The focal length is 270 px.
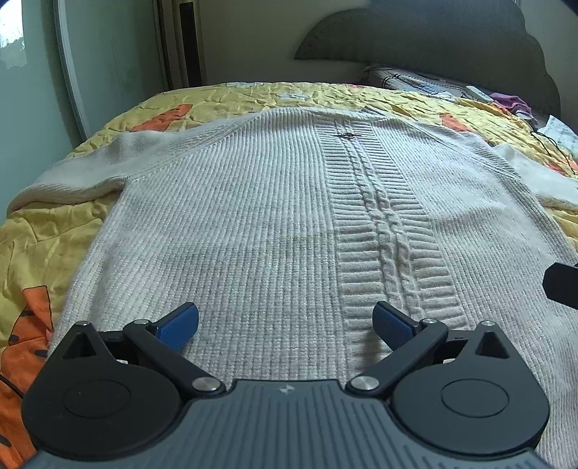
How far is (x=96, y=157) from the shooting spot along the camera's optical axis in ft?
1.111

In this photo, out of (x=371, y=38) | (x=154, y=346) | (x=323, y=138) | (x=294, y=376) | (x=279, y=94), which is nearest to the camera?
(x=154, y=346)

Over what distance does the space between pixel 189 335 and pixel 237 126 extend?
0.300 metres

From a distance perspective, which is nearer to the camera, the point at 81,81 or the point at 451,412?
the point at 451,412

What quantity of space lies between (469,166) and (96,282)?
44.8 centimetres

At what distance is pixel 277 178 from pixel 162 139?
0.199 meters

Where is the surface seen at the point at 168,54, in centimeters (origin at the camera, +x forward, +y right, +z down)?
(120.4, -68.7, -108.8)

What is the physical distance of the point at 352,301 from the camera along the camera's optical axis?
16.5 centimetres

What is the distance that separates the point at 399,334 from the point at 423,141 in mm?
359

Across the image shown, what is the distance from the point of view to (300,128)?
1.231 feet

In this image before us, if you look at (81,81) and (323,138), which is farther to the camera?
(81,81)

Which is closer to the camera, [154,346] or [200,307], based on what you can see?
[154,346]

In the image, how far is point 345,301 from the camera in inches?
6.52

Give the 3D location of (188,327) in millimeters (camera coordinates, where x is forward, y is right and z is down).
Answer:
(127, -50, 45)

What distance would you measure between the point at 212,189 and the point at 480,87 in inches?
74.57

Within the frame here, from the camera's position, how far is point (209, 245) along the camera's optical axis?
20.1 centimetres

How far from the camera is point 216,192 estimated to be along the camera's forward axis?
0.256 metres

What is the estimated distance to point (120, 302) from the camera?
15.9 cm

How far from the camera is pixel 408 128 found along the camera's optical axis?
381 millimetres

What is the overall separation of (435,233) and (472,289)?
0.062 m

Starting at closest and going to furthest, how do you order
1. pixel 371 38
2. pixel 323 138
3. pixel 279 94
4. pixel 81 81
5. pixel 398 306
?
pixel 398 306 < pixel 323 138 < pixel 279 94 < pixel 81 81 < pixel 371 38

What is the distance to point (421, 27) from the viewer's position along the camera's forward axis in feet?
3.378

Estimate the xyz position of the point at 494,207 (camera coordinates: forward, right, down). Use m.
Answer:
(0.233, 0.233, -0.036)
